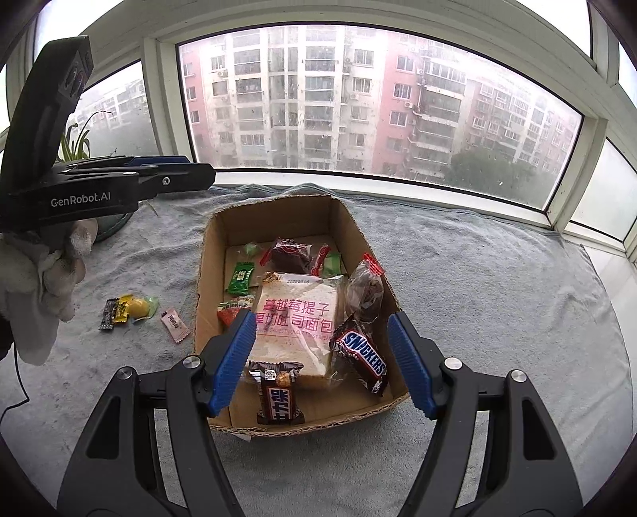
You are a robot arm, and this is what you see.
In the real scene, the spot at pixel 264,51 and the spot at pixel 155,252 are separated by 35.7 cm, point to point.
The Euclidean distance from the spot at pixel 397,416 to the spot at pixel 185,185 measures 24.7 cm.
The spot at pixel 397,416 and the spot at pixel 380,162 differ in depth, and the closer of them is the spot at pixel 397,416.
Judging by eye, the spot at pixel 264,51 is 28.5 cm from the camera.
From where the picture was taken, the spot at pixel 374,91 is about 32.4 cm away.
The camera sees the spot at pixel 290,396 at a depth of 15.5 cm.
The direct distance between the spot at pixel 380,162 and the spot at pixel 290,396 works out to 39.1 cm.
